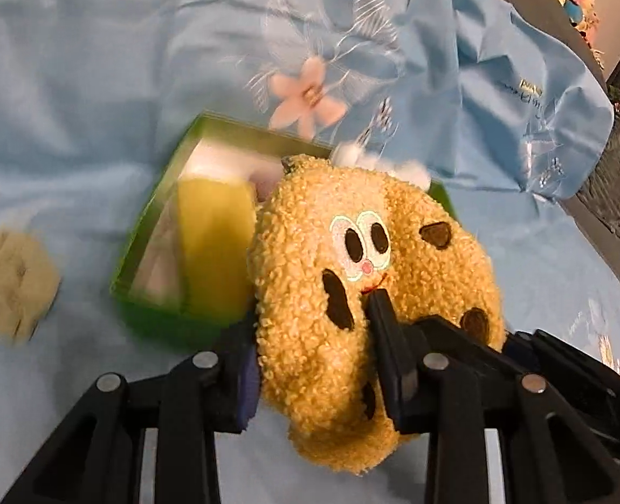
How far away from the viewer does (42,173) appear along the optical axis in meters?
0.252

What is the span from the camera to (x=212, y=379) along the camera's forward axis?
0.081 meters

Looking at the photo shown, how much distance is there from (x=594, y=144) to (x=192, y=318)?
812mm

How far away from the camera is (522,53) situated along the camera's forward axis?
1.341ft

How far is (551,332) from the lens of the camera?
0.361 meters

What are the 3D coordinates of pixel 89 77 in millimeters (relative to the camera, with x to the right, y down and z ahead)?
(-198, -145, 214)

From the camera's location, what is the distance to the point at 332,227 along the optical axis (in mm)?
116

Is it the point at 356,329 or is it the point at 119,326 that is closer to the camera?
the point at 356,329

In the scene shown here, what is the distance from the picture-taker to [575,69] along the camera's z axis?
17.25 inches

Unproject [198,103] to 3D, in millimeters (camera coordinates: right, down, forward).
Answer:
(-105, -134, 271)

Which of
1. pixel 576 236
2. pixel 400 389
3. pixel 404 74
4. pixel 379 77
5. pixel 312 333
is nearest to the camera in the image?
pixel 400 389

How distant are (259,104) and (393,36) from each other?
158 millimetres

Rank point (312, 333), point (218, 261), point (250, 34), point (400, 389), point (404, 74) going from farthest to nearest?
point (404, 74) → point (250, 34) → point (218, 261) → point (312, 333) → point (400, 389)

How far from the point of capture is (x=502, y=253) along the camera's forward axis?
43.8 cm

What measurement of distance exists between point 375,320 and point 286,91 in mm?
261

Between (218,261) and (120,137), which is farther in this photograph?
(120,137)

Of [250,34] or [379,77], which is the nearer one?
[250,34]

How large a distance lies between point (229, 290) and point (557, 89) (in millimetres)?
697

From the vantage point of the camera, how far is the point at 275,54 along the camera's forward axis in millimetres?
263

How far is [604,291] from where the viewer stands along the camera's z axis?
483mm

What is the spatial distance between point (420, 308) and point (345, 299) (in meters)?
0.039

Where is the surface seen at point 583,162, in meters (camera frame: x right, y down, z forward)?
(0.630, -0.186, 0.548)

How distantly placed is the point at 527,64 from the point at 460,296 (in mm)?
540
